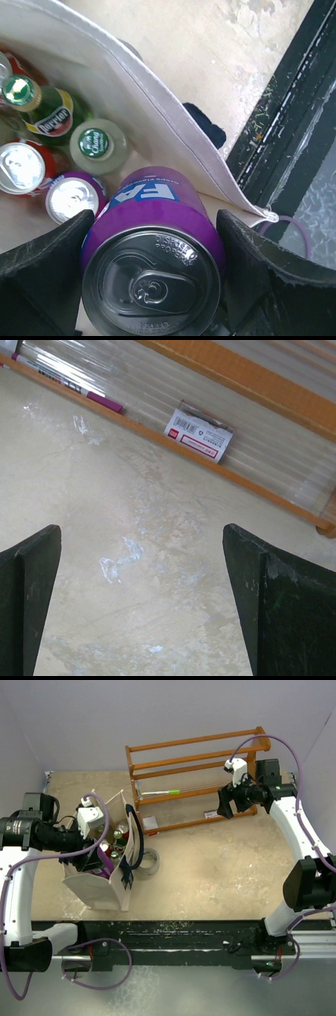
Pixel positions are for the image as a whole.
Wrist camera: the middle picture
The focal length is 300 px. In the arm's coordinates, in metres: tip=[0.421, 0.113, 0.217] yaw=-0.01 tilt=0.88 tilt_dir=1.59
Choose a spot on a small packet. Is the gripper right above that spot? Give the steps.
Small packet: pixel (199, 437)
Spot straight below the gripper: (150, 509)
Gap right in the image ≈ 0.055 m
Gap up in the image ≈ 0.080 m
Image right, in the arm's axes = (cos(yaw), sin(yaw)) = (cos(-0.01), sin(-0.01)) = (1.000, -0.010)
Image up, in the arm's axes = (-sin(yaw), cos(yaw)) = (0.010, 1.000)
Move = gap right * image right + gap up * image up = 0.055 * (1.000, -0.010) + 0.080 * (0.010, 1.000) = (0.056, 0.079) m
Target = tip + move = (0.421, 0.113) + (0.056, 0.079) = (0.477, 0.192) m
Length of the move = sqrt(0.056^2 + 0.079^2) = 0.097 m
Lined up (within 0.02 m)? 0.097 >= 0.02, so no
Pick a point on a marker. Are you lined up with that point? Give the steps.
Marker: pixel (69, 384)
Spot straight below the gripper: (150, 509)
Gap right in the image ≈ -0.091 m
Gap up in the image ≈ 0.144 m
Image right, in the arm's axes = (cos(yaw), sin(yaw)) = (cos(-0.01), sin(-0.01)) = (1.000, -0.010)
Image up, in the arm's axes = (-sin(yaw), cos(yaw)) = (0.010, 1.000)
Move = gap right * image right + gap up * image up = -0.091 * (1.000, -0.010) + 0.144 * (0.010, 1.000) = (-0.090, 0.145) m
Target = tip + move = (0.421, 0.113) + (-0.090, 0.145) = (0.331, 0.258) m
Length of the move = sqrt((-0.090)^2 + 0.145^2) = 0.171 m
Lined up (within 0.02 m)? 0.171 >= 0.02, so no
